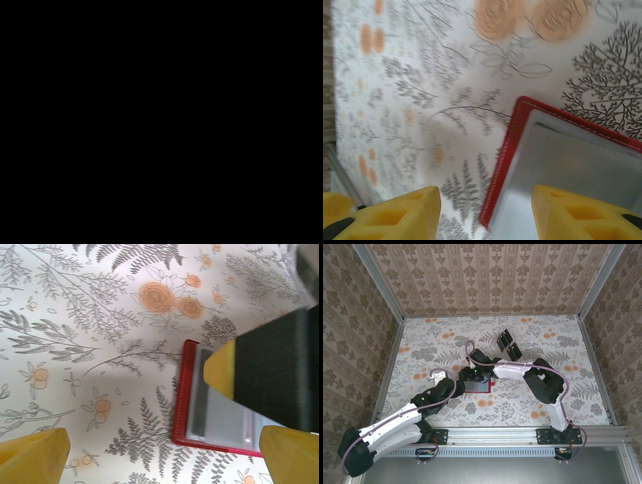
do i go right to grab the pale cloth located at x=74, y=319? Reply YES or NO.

NO

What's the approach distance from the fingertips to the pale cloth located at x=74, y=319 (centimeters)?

Around 11.6 cm

